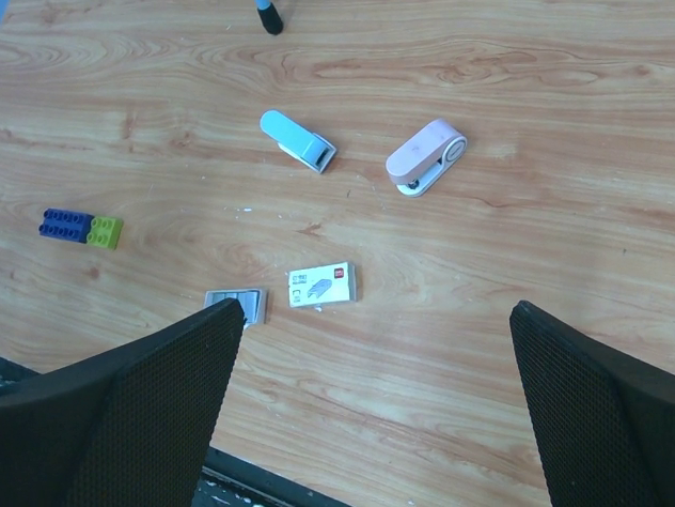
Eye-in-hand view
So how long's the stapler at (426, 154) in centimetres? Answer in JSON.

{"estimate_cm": 6.2}

